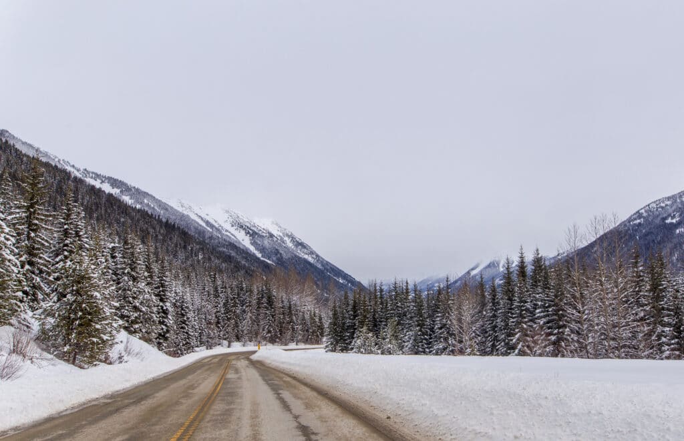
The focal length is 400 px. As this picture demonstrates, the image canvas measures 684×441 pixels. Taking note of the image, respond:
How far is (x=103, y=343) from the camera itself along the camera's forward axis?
23125 millimetres

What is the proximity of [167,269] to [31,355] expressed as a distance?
1571 inches

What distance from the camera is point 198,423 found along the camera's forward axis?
9969 millimetres

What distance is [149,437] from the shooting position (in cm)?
866

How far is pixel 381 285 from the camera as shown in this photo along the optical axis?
7981 cm

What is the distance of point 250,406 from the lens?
40.7 ft

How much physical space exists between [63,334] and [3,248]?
21.8ft

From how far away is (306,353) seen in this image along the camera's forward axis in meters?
34.8

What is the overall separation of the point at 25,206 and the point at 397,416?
33700mm

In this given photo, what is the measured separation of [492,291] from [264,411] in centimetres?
4836

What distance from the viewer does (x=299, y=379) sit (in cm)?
2095

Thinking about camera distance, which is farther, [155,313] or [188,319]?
[188,319]

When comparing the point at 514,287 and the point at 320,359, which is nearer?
the point at 320,359

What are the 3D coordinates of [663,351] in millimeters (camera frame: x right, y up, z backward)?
(26861, -10934, -33750)

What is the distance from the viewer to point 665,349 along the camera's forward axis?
33.6 metres

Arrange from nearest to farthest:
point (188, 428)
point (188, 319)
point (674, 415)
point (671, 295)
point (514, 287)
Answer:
1. point (674, 415)
2. point (188, 428)
3. point (671, 295)
4. point (514, 287)
5. point (188, 319)

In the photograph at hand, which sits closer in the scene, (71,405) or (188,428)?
(188,428)

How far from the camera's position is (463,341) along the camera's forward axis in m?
54.8

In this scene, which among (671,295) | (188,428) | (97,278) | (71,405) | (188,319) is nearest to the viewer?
(188,428)

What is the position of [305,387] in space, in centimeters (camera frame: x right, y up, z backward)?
(-157, -721, -1744)

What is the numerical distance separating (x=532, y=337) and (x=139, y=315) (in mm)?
42461

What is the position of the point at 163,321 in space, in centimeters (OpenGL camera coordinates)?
(-2266, -1288, -5125)

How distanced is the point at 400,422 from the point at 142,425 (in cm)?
636
